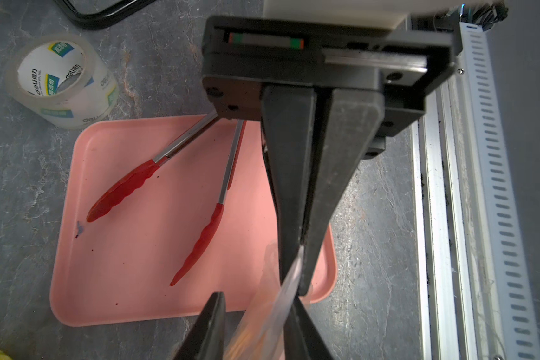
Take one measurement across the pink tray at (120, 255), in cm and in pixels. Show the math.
Physical size ≈ 22.4 cm
Edges: (153, 118), (166, 317)
Size in pixels = √((166 − 153)² + (317 − 118)²) = 199 px
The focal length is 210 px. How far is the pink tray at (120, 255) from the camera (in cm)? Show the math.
Distance = focal length × physical size / size in pixels = 210 × 22.4 / 199 = 23.6 cm
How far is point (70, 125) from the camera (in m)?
0.28
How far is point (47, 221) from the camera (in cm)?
25.4
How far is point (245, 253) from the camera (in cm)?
24.6
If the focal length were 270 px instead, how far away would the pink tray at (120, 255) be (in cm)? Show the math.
Distance = focal length × physical size / size in pixels = 270 × 22.4 / 199 = 30.4 cm
